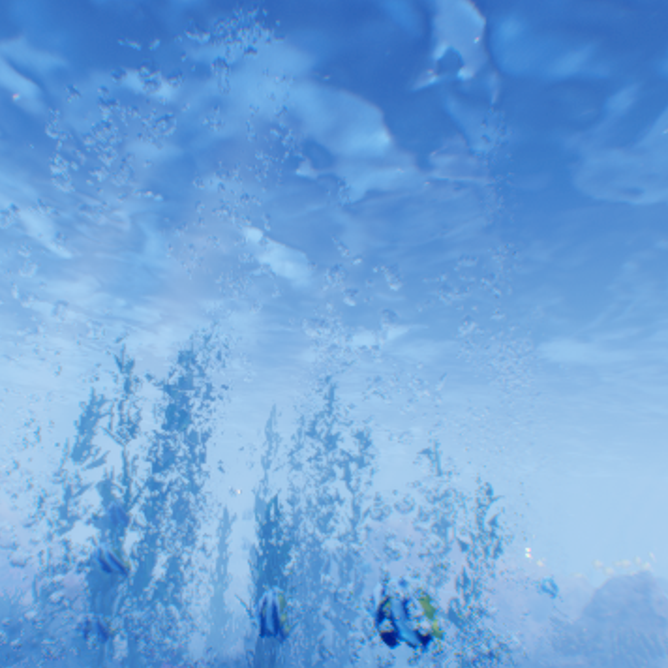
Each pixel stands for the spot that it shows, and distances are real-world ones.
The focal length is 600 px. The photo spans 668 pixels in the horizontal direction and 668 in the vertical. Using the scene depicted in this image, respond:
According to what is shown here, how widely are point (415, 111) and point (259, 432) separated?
48076mm

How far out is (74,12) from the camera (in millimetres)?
10313

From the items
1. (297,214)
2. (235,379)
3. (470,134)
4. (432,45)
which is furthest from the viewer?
(235,379)

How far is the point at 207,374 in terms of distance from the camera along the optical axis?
1421 centimetres

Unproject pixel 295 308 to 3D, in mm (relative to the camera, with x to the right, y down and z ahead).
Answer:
(-1623, -845, 23238)

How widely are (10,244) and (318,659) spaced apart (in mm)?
16190

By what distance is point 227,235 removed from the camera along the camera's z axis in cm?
1775

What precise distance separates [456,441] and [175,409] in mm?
41395

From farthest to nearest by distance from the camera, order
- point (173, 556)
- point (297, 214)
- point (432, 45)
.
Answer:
point (297, 214) > point (173, 556) > point (432, 45)

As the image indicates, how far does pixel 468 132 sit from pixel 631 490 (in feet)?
180

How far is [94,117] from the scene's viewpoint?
12.9m

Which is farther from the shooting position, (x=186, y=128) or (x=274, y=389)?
(x=274, y=389)

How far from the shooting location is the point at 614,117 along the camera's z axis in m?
12.4

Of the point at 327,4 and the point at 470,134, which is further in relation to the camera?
the point at 470,134

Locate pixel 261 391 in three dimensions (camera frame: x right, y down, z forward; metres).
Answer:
(-4.88, 3.85, 38.54)

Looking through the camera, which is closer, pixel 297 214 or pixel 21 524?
pixel 297 214

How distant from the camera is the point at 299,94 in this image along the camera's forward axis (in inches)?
474

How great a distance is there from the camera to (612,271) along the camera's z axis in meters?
18.4

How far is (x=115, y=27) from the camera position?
1060cm

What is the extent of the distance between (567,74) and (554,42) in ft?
2.68

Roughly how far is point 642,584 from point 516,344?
970cm

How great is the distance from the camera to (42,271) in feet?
70.4

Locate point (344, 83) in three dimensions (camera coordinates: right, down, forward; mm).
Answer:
(61, -4440, 11737)
